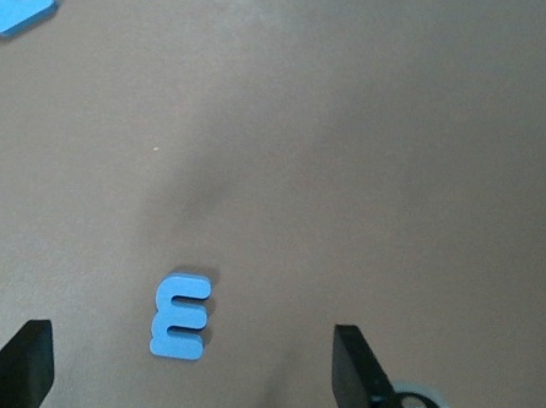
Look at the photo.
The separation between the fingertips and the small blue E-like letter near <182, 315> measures 48 mm.
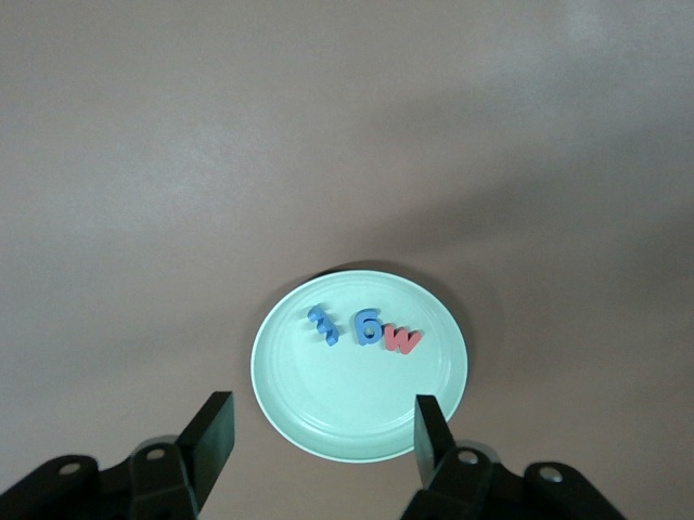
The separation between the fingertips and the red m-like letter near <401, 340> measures 238 mm.
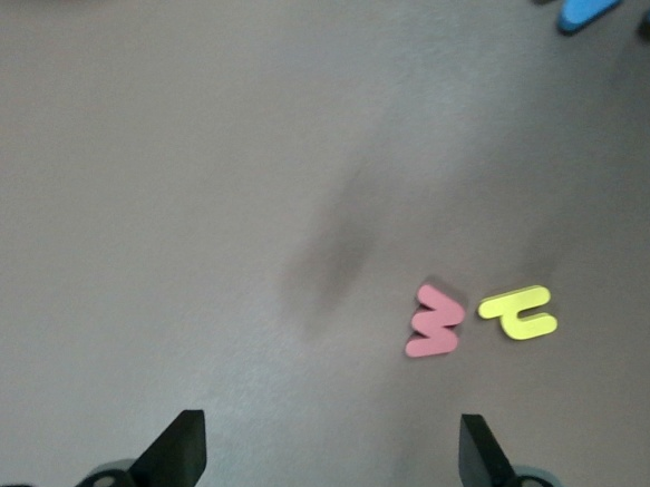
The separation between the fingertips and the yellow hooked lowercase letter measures 106 mm.
